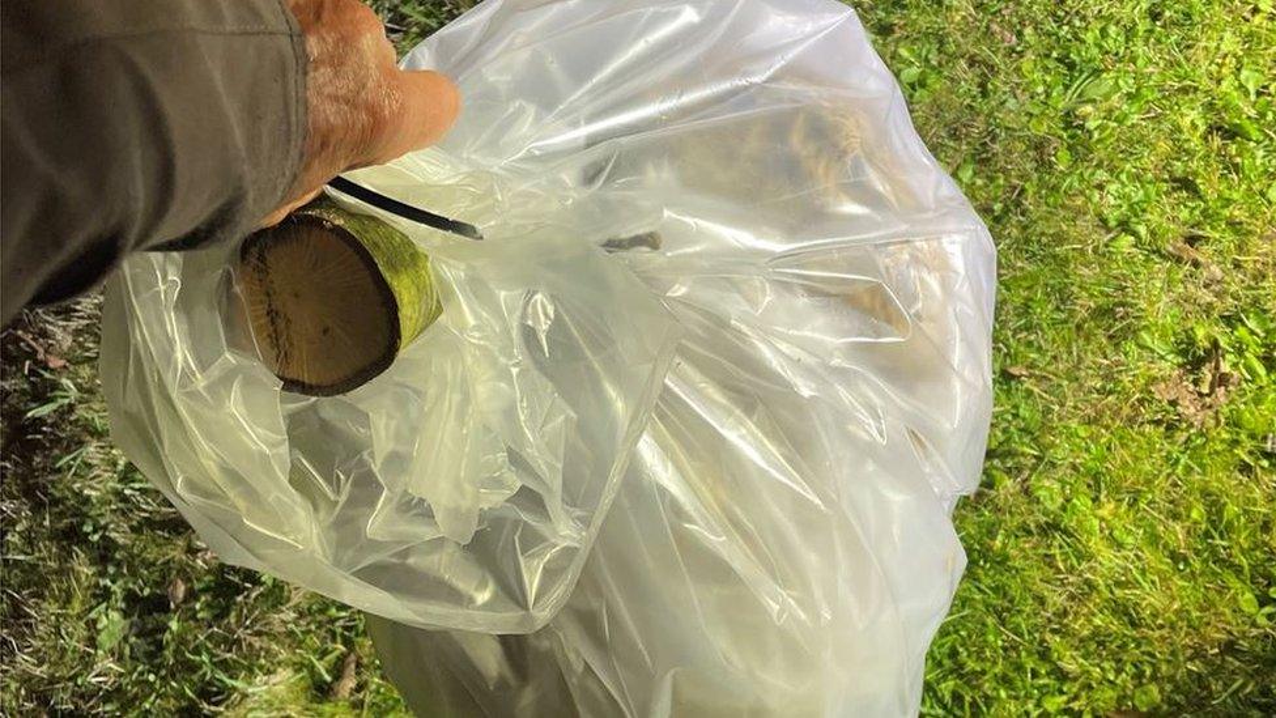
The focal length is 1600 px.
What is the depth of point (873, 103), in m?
1.00
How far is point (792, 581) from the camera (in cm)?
87.8
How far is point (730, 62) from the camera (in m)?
0.98
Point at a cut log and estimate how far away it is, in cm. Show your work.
Position in the image: (335, 298)
Endpoints: (243, 298), (437, 296)
Apparent span = sqrt((437 - 243)**2 + (298 - 296)**2) = 194 px
True span ~ 9.5 cm
Depth = focal length * true span / apparent span = 1600 * 9.5 / 194 = 78.4 cm
